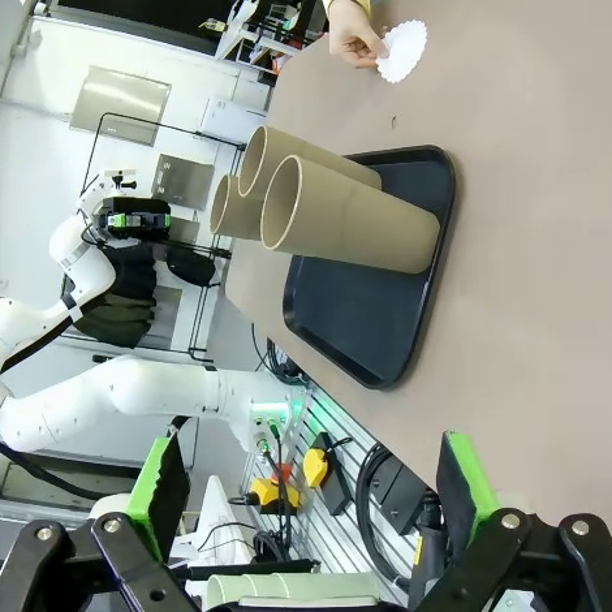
Compared to 11 cm, is the cup at x=320, y=214 wider? Answer yes or no. -> No.
What is the true length of the cup at x=320, y=214, not its size in pixels? No need to be exact. -> Roughly 17 cm.
depth check: the cup at x=320, y=214 vs the black tray at x=356, y=313, which is farther -> The black tray is the more distant one.
